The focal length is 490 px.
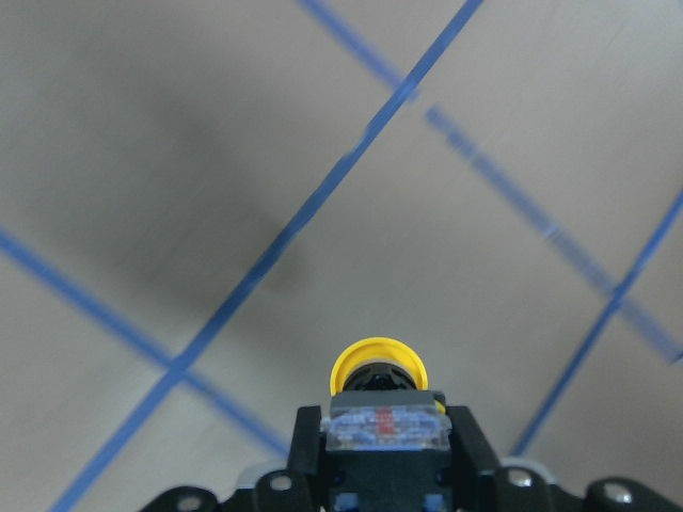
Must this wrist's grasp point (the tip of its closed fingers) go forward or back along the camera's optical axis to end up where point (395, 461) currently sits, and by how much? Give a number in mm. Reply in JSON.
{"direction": "back", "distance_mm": 30}

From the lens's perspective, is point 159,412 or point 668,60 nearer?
point 159,412

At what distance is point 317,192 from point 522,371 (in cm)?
20.7

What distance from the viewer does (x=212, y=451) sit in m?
0.32

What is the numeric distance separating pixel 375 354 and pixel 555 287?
0.25 metres

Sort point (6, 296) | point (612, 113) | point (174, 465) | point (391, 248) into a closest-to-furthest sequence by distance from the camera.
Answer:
1. point (6, 296)
2. point (174, 465)
3. point (391, 248)
4. point (612, 113)

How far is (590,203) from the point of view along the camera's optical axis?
400mm

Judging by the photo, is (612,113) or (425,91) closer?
(425,91)

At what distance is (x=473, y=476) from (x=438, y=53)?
324 mm

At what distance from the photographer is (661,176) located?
1.374 feet

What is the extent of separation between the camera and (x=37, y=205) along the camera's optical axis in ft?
0.98

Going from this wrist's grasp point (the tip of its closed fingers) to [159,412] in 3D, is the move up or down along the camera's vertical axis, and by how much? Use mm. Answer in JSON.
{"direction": "down", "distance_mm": 40}

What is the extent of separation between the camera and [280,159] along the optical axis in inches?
13.23

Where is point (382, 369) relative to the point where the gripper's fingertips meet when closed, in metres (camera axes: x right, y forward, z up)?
(0.001, 0.017, 0.017)

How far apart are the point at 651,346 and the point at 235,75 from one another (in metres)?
0.39

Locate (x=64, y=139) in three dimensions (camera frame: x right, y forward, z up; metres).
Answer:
(-0.171, 0.302, 0.073)

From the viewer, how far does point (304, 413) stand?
0.15 meters

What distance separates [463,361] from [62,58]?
0.34 meters

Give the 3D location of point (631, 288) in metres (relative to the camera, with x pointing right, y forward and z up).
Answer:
(0.237, 0.408, -0.025)

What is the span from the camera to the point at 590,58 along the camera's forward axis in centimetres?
40.3

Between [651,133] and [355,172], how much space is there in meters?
0.26

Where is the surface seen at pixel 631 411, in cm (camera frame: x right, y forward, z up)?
(23.5, 40.5, -12.6)

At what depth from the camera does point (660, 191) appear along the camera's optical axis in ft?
1.37

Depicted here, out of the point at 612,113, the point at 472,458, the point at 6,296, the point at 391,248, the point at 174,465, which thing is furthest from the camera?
the point at 612,113

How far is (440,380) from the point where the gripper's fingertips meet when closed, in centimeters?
21.2

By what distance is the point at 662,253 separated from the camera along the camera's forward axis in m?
0.42

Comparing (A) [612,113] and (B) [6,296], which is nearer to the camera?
(B) [6,296]
